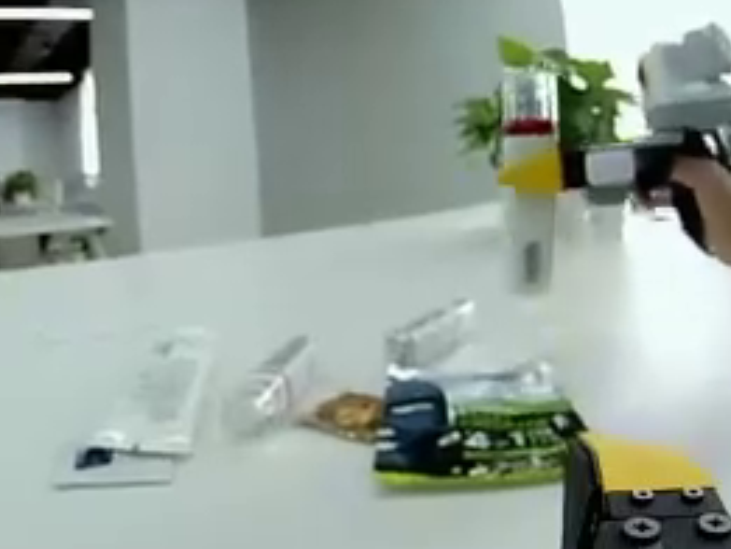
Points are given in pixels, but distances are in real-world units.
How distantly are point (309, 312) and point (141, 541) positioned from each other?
0.416 m

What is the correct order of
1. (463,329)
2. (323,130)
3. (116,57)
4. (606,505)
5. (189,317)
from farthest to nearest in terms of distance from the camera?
(323,130) → (116,57) → (189,317) → (463,329) → (606,505)

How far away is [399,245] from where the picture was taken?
110.4cm

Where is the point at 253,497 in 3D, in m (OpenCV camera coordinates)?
(-0.049, 0.110, 0.272)

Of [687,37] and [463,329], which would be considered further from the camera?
[463,329]

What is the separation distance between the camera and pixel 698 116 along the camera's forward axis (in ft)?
1.159

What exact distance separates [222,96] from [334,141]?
71.6 centimetres

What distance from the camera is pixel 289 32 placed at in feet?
11.515

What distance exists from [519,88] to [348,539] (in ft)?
1.030

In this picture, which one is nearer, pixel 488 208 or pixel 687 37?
pixel 687 37

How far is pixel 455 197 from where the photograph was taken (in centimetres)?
292.4

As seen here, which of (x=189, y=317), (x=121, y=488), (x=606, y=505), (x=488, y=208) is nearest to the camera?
(x=606, y=505)

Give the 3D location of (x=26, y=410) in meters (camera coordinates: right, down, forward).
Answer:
(-0.223, 0.101, 0.349)

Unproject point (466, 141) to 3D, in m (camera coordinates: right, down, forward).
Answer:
(0.217, -0.270, 1.216)

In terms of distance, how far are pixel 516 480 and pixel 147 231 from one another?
9.272 ft

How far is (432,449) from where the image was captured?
307mm

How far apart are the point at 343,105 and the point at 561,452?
10.524 ft

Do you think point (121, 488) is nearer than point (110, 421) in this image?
Yes

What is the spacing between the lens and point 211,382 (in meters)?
0.428

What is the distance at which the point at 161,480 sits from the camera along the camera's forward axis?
0.920ft

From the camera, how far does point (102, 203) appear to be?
120.21 inches

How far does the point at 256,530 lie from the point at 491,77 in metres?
2.704

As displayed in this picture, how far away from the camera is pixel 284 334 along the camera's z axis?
555 mm
